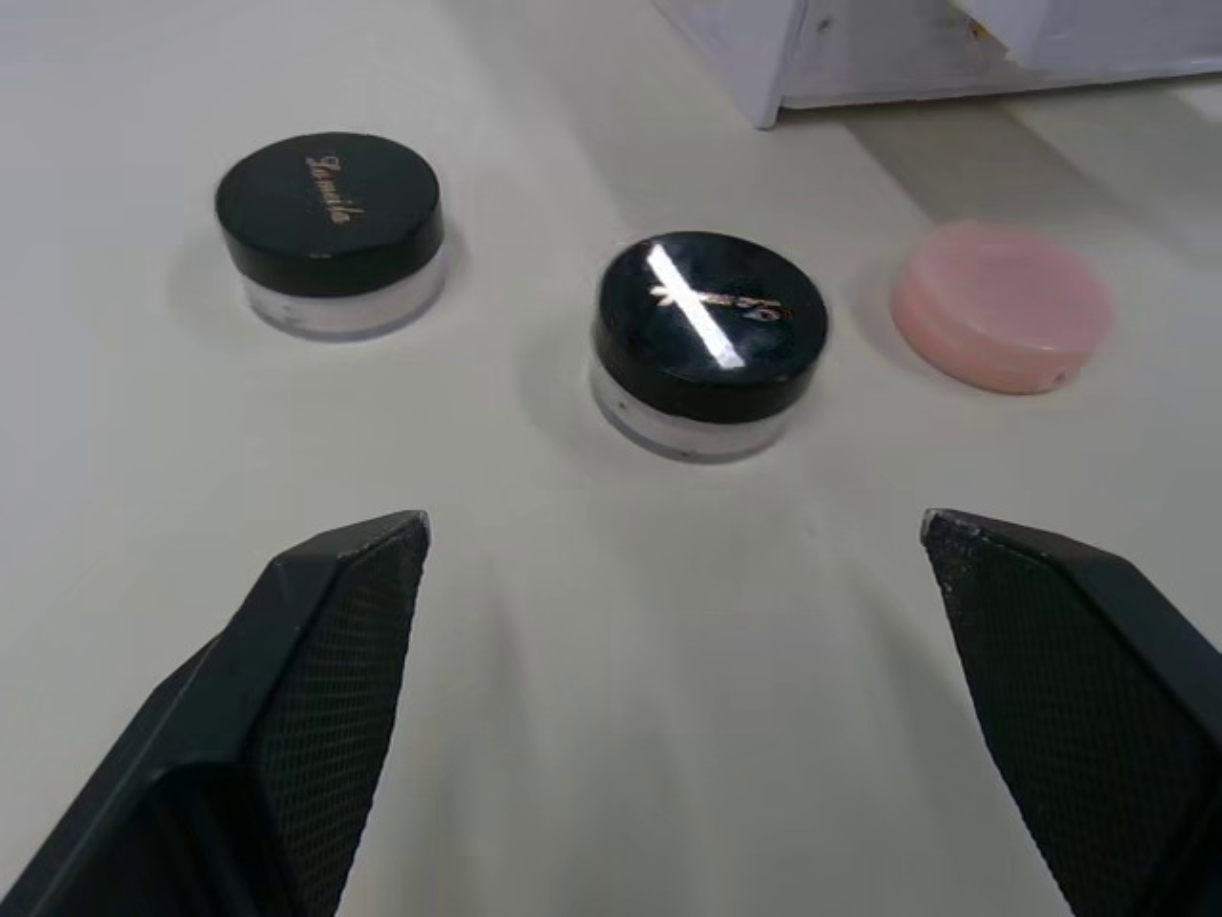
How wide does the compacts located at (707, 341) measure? About 4.7 cm
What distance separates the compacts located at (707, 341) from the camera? About 15.9 cm
